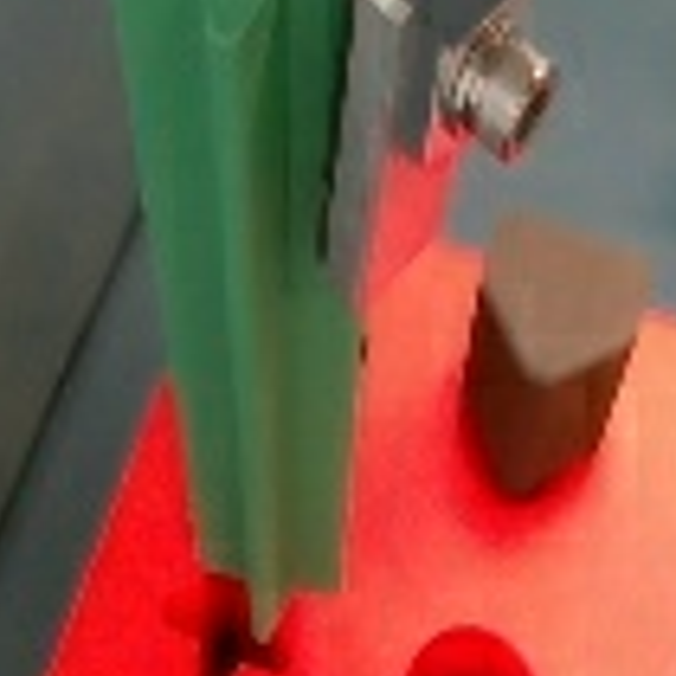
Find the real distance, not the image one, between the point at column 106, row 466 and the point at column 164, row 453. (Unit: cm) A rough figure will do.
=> 6
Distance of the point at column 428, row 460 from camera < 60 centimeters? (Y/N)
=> Y
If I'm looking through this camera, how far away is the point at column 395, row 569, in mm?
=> 284
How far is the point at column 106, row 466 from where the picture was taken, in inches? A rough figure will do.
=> 14
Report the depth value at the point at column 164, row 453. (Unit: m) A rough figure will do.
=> 0.30
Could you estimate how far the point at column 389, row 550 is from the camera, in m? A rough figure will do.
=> 0.29
